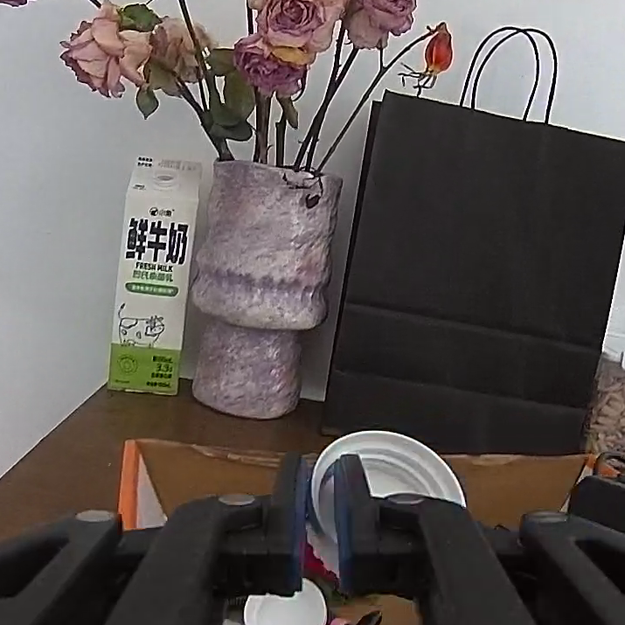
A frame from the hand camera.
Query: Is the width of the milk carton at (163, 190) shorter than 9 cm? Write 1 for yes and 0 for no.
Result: 1
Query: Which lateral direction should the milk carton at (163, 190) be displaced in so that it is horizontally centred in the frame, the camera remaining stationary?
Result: right
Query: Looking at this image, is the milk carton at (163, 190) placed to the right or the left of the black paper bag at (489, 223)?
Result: left
